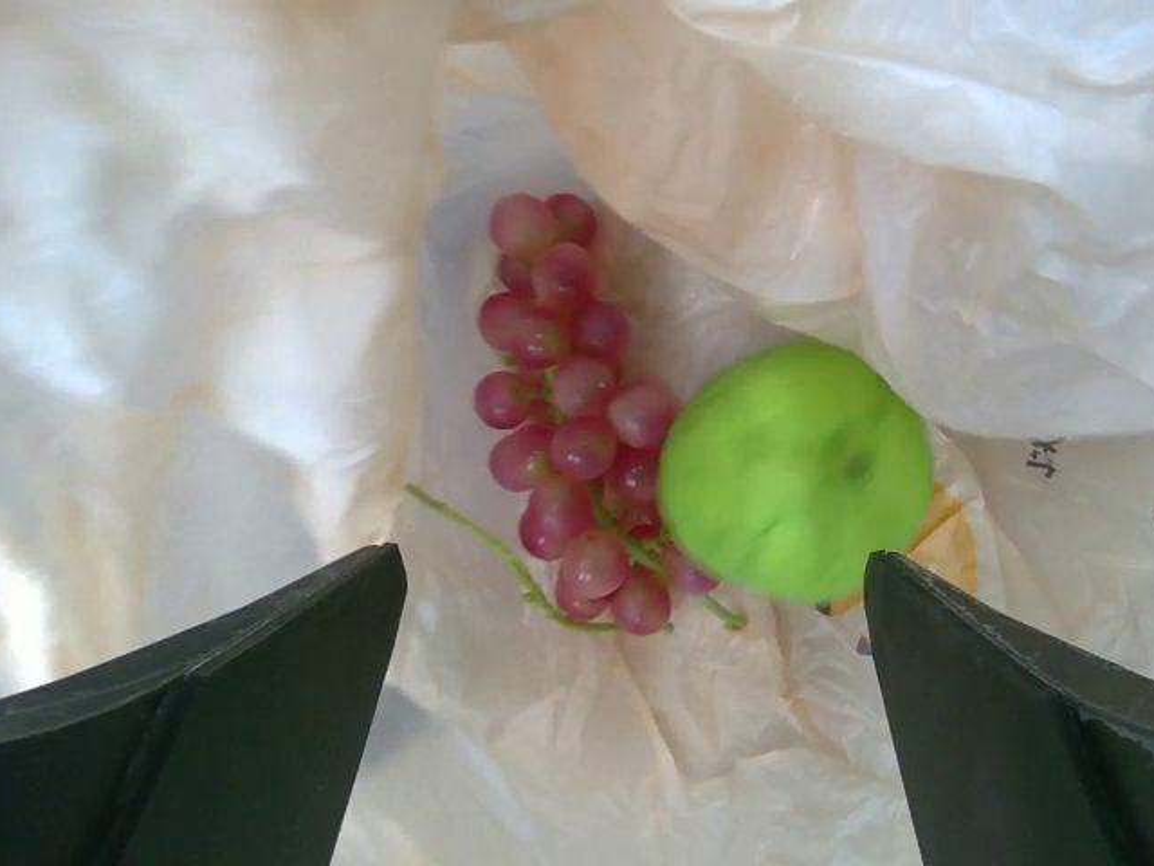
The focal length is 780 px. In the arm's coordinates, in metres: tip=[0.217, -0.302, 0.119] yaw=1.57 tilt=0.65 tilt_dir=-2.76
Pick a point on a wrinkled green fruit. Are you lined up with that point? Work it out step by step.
Wrinkled green fruit: at (796, 459)
Spot straight below the gripper: (689, 494)
Gap right in the picture ≈ 0.026 m
Gap up in the picture ≈ 0.012 m
Picture right, in the arm's axes = (cos(yaw), sin(yaw)) = (cos(1.57), sin(1.57)) = (0.001, 1.000)
Picture up, in the arm's axes = (-sin(yaw), cos(yaw)) = (-1.000, 0.001)
Move = gap right * picture right + gap up * picture up = 0.026 * (0.001, 1.000) + 0.012 * (-1.000, 0.001) = (-0.012, 0.026) m
Goal = tip + move = (0.217, -0.302) + (-0.012, 0.026) = (0.205, -0.276) m
Distance to move = sqrt((-0.012)^2 + 0.026^2) = 0.029 m
Lined up (within 0.02 m)? 0.029 >= 0.02, so no
